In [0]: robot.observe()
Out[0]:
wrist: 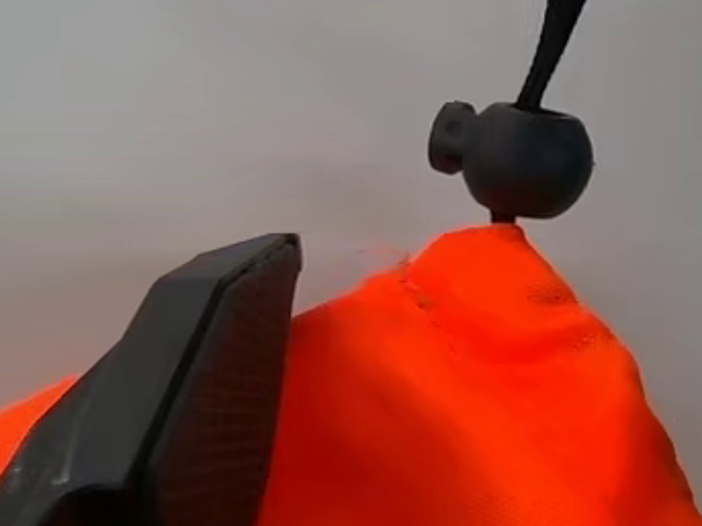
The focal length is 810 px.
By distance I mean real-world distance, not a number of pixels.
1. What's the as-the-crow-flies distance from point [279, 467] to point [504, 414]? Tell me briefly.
Straight line: 2.8cm.
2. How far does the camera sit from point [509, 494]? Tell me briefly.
Roughly 9.5cm from the viewpoint.
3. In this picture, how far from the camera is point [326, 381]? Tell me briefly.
Roughly 10.4cm from the viewpoint.
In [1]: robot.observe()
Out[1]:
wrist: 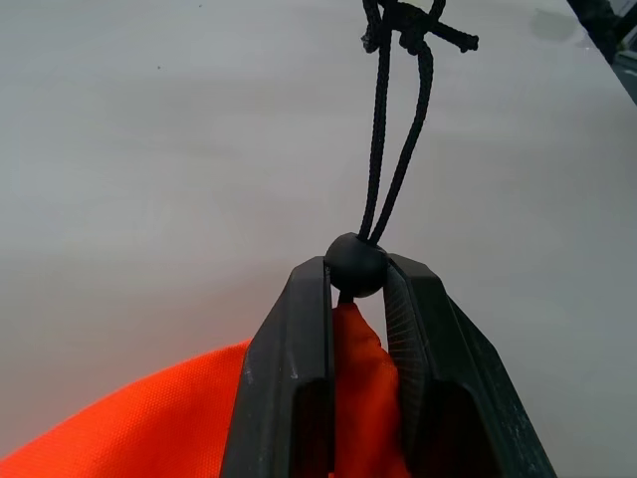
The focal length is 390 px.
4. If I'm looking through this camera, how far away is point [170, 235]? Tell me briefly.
Somewhere near 14.1cm.
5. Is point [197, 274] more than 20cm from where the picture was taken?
No
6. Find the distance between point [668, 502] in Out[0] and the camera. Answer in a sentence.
It's about 9.2cm away.
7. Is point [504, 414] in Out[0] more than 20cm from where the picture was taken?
No
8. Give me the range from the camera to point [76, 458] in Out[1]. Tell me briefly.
About 7.8cm from the camera.
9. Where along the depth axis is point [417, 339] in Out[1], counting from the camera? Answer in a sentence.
I'd estimate 6.7cm.
